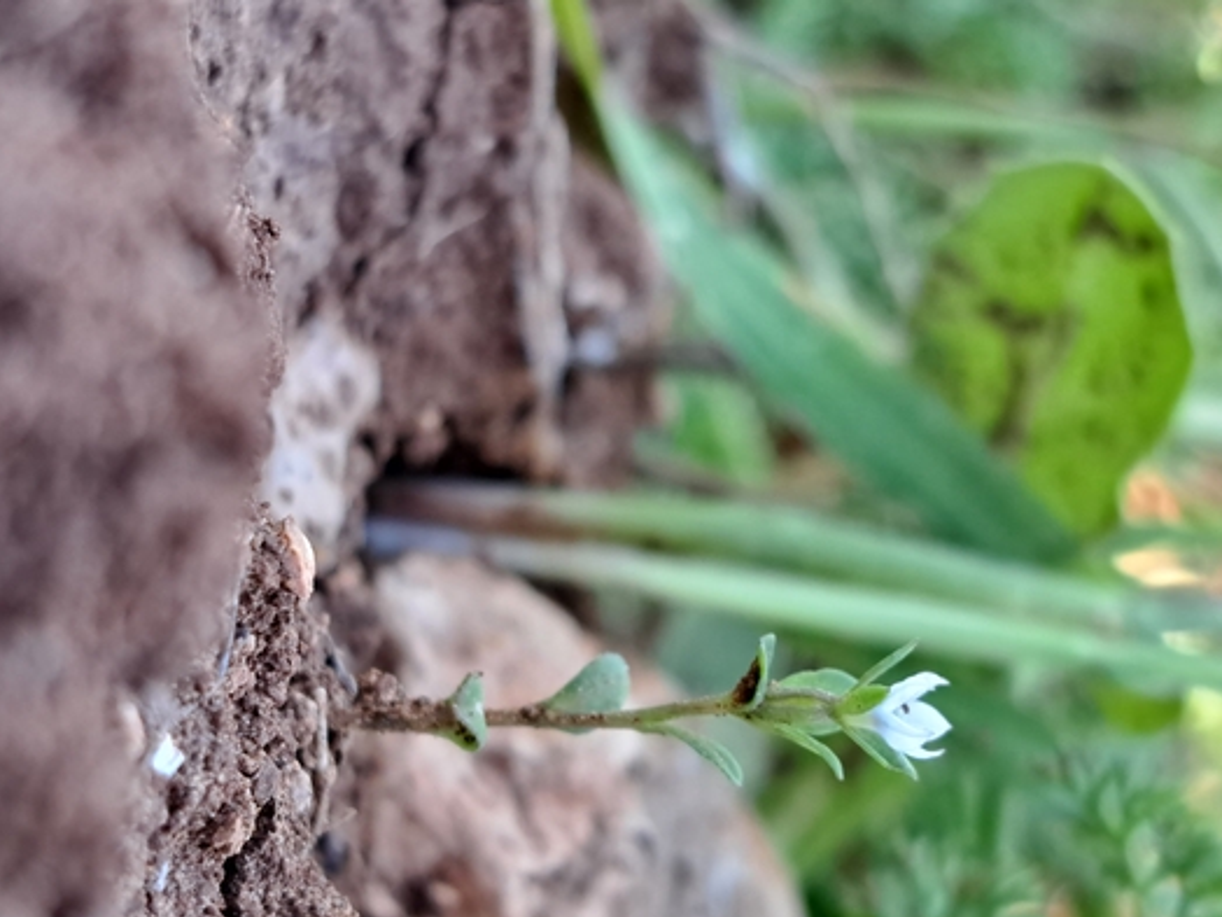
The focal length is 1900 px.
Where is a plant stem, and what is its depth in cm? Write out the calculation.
Pixel: (551, 717)
Opposite edges: (341, 722), (831, 698)
Apparent span = sqrt((831 - 341)^2 + (722 - 698)^2) = 491 px
True span: about 2.7 cm
Depth = focal length * true span / apparent span = 1900 * 2.7 / 491 = 10.4 cm
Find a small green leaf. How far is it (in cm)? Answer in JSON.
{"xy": [705, 750], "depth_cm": 9.9}
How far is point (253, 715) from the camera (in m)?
0.099
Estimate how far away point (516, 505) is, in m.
0.166
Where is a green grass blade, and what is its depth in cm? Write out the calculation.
Pixel: (829, 367)
Opposite edges: (605, 120), (1062, 554)
Apparent span = sqrt((1062 - 605)^2 + (554 - 120)^2) = 630 px
True span: about 6.1 cm
Depth = focal length * true span / apparent span = 1900 * 6.1 / 630 = 18.4 cm
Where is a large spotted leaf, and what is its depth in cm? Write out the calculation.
Pixel: (1059, 332)
Opposite edges: (1036, 169), (1087, 533)
Apparent span = sqrt((1087 - 1036)^2 + (533 - 169)^2) = 368 px
True span: about 3.6 cm
Depth = focal length * true span / apparent span = 1900 * 3.6 / 368 = 18.6 cm
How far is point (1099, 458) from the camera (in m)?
0.188
